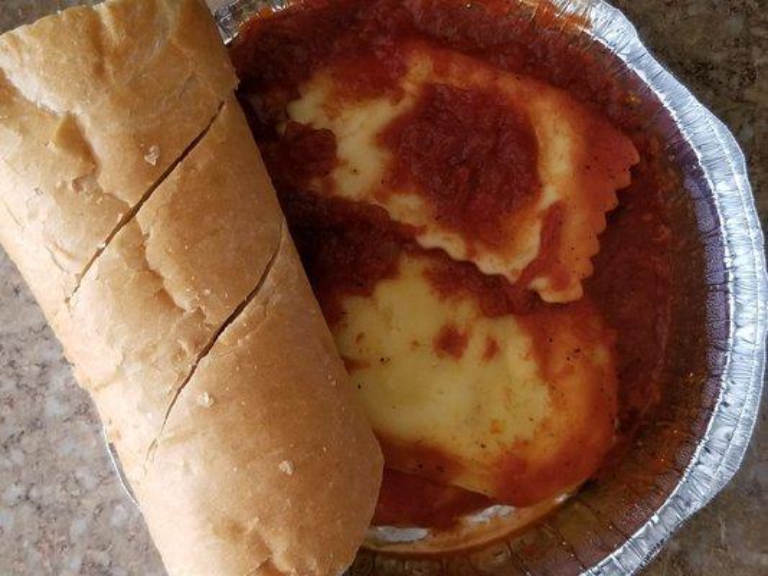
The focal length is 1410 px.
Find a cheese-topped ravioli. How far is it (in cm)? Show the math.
Location: (477, 164)
Edges: (301, 90), (604, 219)
Size in pixels = √((604 - 301)² + (219 - 90)²) = 329 px
Actual size ≈ 8.0 cm
Depth = focal length × actual size / size in pixels = 1410 × 8.0 / 329 = 34.3 cm
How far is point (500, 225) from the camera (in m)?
0.342
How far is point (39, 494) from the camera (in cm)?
37.0
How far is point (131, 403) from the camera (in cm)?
29.7
